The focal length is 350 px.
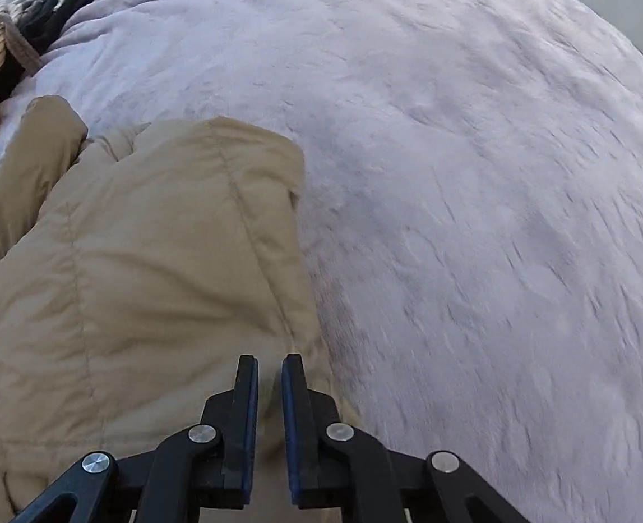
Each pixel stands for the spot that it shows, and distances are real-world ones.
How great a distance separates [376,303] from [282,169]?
0.075m

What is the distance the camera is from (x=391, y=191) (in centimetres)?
18.4

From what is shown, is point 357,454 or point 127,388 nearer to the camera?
point 357,454

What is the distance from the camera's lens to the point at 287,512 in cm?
10.0

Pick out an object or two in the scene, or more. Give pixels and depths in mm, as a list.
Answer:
- lilac bed cover [500,177]: 180 mm
- jacket [119,279]: 127 mm

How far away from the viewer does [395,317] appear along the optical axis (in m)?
0.159

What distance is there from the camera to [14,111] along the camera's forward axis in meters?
0.365

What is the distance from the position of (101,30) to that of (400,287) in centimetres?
56.5

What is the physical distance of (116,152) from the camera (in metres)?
0.188

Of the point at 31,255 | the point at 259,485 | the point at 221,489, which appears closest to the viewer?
the point at 221,489

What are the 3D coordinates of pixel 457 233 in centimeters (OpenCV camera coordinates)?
(7.0, -1.5, 17.0)

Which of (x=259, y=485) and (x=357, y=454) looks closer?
(x=357, y=454)

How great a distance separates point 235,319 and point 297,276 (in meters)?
0.029

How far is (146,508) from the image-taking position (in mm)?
45

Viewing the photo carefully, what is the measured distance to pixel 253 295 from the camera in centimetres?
12.9

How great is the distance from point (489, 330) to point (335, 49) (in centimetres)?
23.8

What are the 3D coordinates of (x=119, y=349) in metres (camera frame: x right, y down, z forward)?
(-0.083, 0.036, 0.123)

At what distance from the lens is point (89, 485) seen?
47 millimetres
